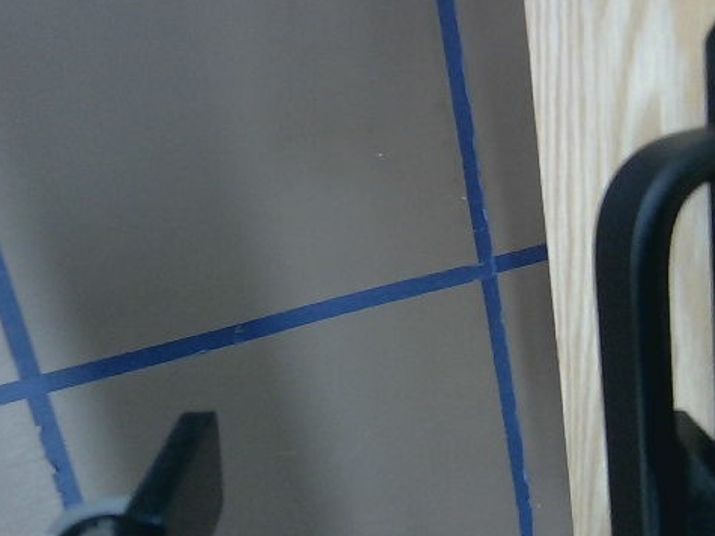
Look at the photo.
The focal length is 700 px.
> What distance is the spot at (351, 438) from the camera at? Use a full sentence.
In camera coordinates, the spot at (351, 438) has a depth of 39.4cm.
> Tell me the distance from the camera to the spot at (678, 502). Use a full sentence.
The range from the camera to the spot at (678, 502) is 12.5cm.
> What depth does the camera see the spot at (289, 179) at? Use a full sentence.
The camera is separated from the spot at (289, 179) by 35.7cm.
> How far does the camera sit from the spot at (261, 15)? Use a full sentence.
Seen from the camera, the spot at (261, 15) lies at a depth of 33.8cm.
> camera to the spot at (109, 387) distance pls
Use a full sentence.
The depth of the spot at (109, 387) is 35.7cm.
